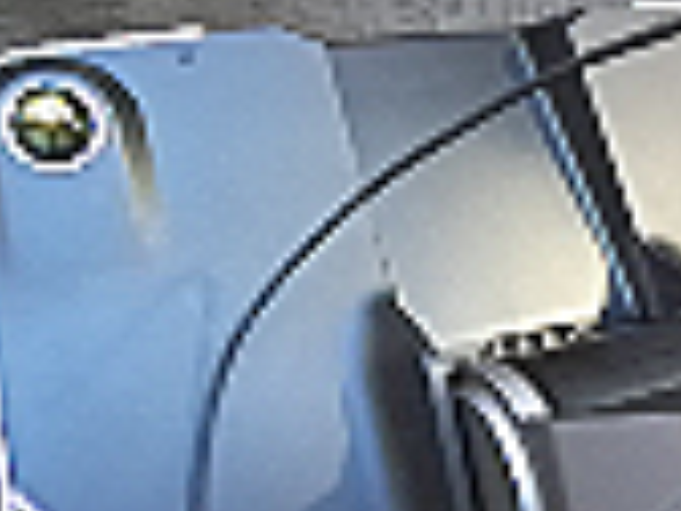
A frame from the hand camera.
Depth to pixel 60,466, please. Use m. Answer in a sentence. The distance from the camera to pixel 60,466 is 0.366 m.
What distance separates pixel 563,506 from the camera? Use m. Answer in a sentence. The range from the camera to pixel 563,506 is 0.321 m.
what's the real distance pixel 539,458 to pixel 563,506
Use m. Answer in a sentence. distance from pixel 539,458 to pixel 563,506 is roughly 0.024 m
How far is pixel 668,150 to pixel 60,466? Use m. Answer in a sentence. As the crow flies, pixel 668,150 to pixel 60,466 is 0.457 m.
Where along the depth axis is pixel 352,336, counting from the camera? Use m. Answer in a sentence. Pixel 352,336 lies at roughly 0.426 m from the camera.
